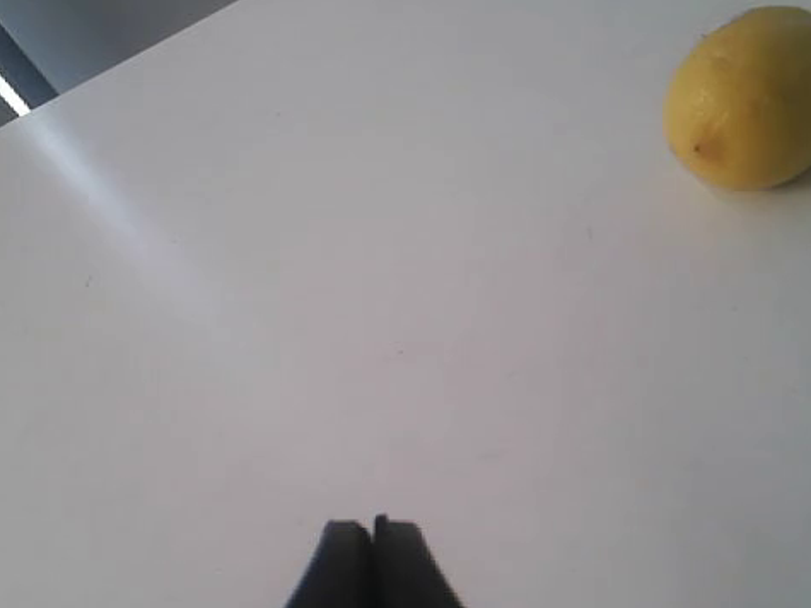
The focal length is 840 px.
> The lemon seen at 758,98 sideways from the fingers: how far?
12.4 centimeters to the right
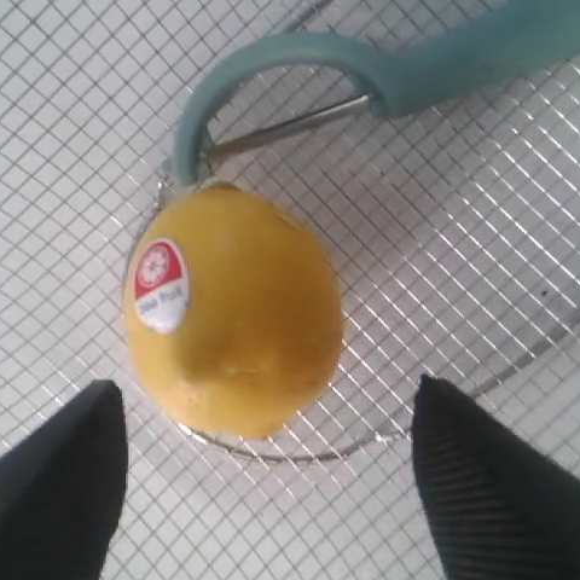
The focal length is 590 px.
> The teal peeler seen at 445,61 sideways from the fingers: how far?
5.0 centimeters to the right
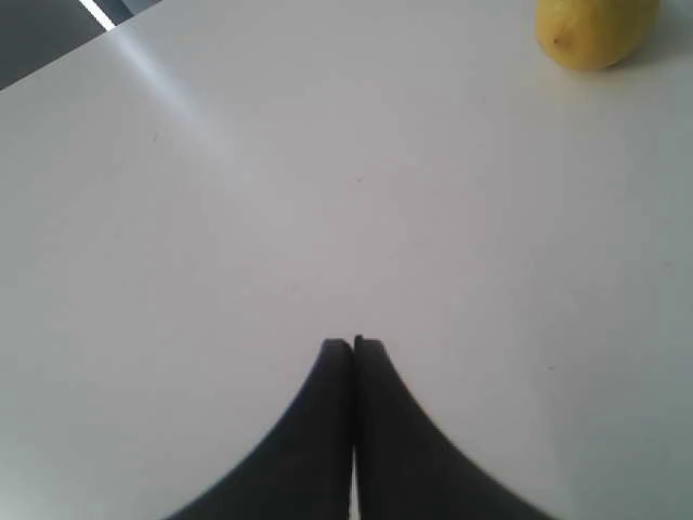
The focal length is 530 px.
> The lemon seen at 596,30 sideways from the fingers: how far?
11.9 centimeters to the right
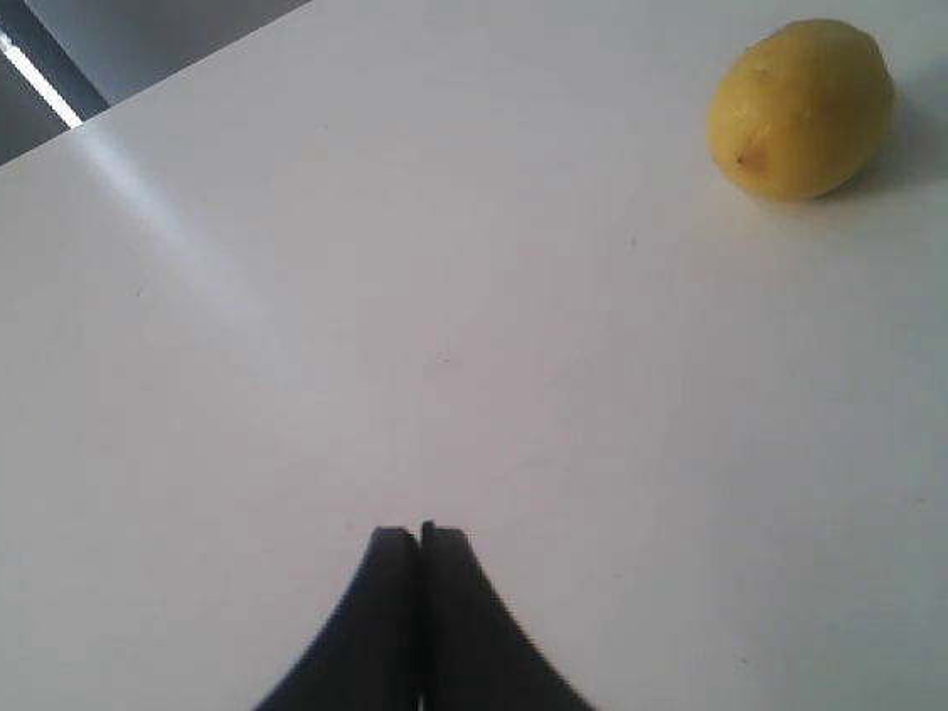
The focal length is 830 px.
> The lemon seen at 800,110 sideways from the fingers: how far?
12.4 centimeters to the right
